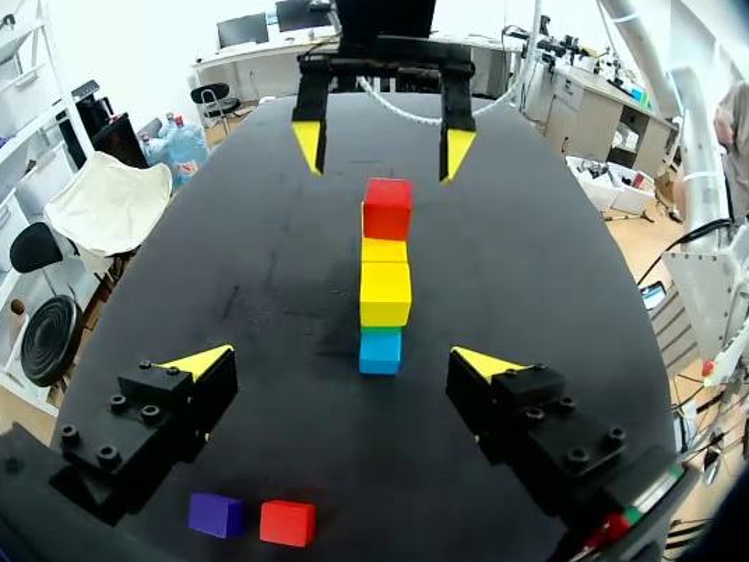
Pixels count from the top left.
the end yellow cube at (384, 280) width (real) (mm) = 30
the red cube at (387, 199) grasp width (mm) = 30
straight-line distance the red cube at (387, 199) to the end yellow cube at (384, 280) (mm) = 52
depth order the end yellow cube at (384, 280) vs the blue cube at (380, 343) - farther = blue cube
